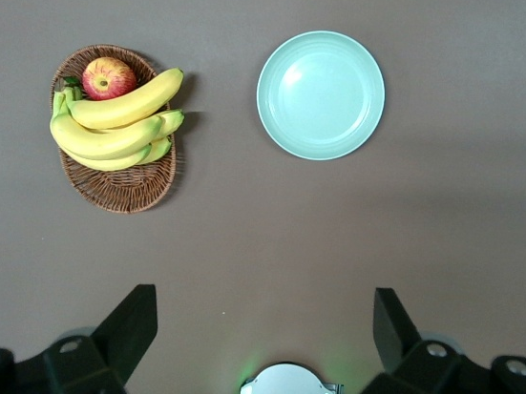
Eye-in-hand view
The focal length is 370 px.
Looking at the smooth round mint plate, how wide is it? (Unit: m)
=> Roughly 0.198 metres
